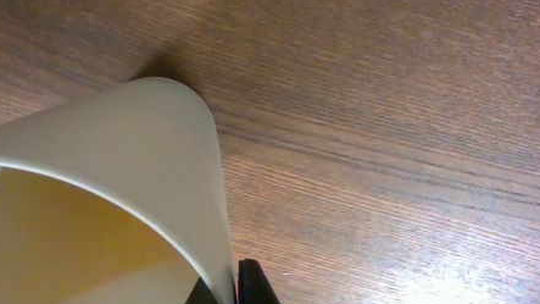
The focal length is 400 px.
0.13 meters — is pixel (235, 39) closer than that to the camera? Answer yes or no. No
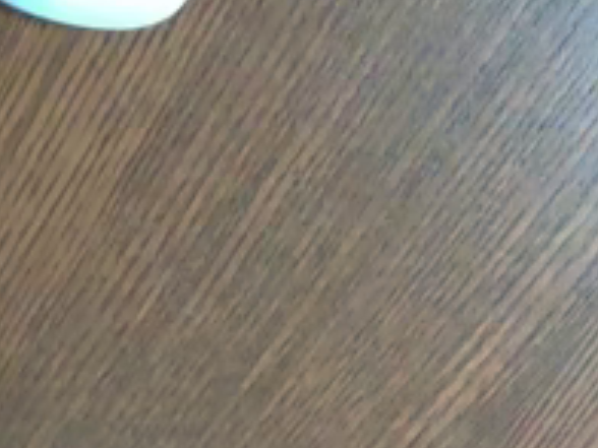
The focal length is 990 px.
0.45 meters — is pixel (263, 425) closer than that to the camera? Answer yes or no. Yes
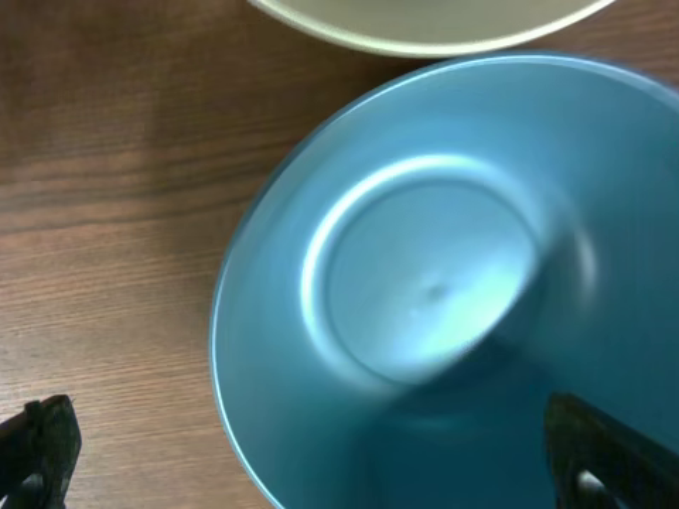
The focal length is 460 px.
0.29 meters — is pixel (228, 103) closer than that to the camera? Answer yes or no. Yes
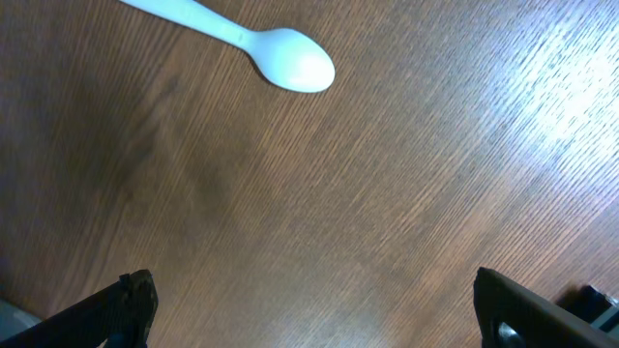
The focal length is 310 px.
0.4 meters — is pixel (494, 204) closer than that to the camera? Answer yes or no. Yes
